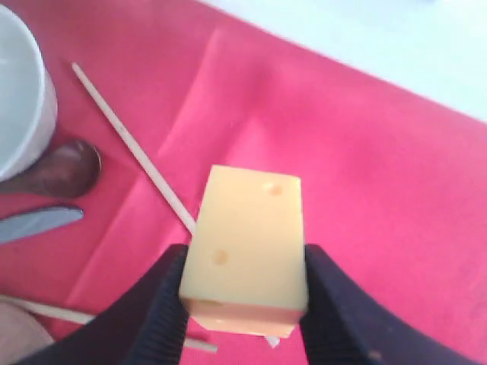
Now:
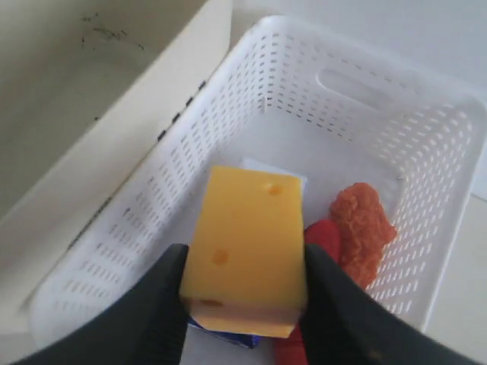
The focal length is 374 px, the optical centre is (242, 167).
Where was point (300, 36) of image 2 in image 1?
out of view
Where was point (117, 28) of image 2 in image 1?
out of view
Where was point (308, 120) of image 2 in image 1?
out of view
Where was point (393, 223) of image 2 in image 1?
out of view
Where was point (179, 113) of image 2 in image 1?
out of view
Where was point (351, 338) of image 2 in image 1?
on the gripper
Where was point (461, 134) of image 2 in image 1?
out of view
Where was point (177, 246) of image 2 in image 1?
on the gripper
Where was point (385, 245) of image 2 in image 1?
out of view
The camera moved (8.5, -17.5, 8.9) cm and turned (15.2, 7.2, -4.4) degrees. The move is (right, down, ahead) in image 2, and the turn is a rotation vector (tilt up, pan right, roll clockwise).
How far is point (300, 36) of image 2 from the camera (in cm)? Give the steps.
In image 1: out of view, so can't triangulate
Estimated depth ≈ 23.4 cm
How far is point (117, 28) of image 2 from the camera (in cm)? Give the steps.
In image 1: out of view, so can't triangulate
Estimated depth ≈ 32.4 cm
